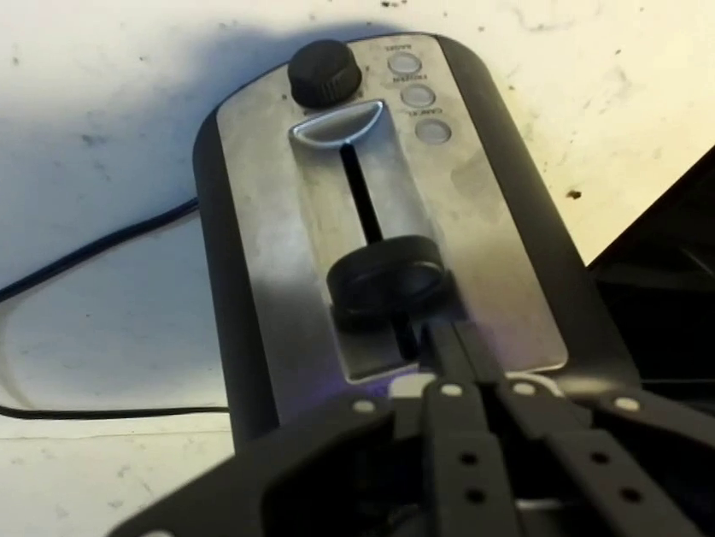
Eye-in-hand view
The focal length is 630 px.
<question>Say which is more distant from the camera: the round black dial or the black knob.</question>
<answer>round black dial</answer>
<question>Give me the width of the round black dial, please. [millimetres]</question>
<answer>26</answer>
